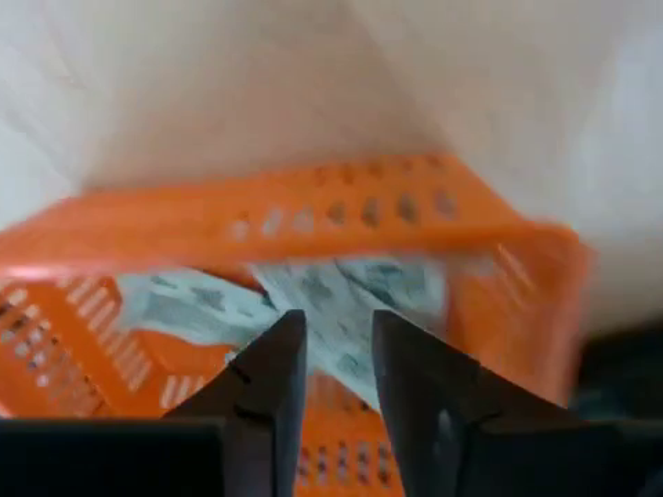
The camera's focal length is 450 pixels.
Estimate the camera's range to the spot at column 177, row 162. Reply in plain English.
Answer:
132 mm, roughly.
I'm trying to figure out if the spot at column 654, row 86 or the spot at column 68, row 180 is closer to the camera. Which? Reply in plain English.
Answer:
The spot at column 654, row 86 is closer to the camera.
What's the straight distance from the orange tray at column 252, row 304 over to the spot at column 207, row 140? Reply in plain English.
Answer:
Roughly 59 mm.
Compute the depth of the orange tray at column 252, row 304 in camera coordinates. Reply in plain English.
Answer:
Looks like 155 mm.
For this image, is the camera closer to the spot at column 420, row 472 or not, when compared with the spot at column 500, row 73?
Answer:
Yes.
